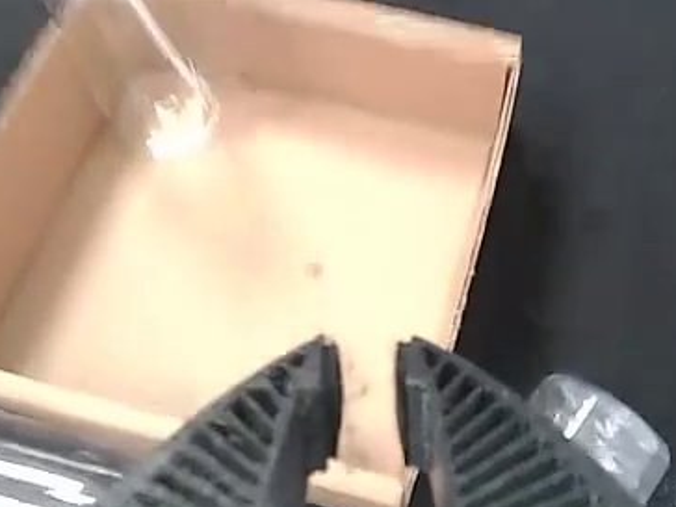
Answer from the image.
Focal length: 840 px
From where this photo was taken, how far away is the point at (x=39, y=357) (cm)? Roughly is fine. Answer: 28 centimetres.
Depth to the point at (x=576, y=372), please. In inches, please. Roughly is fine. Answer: 10 inches.
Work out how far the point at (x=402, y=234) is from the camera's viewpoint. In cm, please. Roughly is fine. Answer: 28 centimetres.
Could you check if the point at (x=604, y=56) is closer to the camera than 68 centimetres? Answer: Yes.
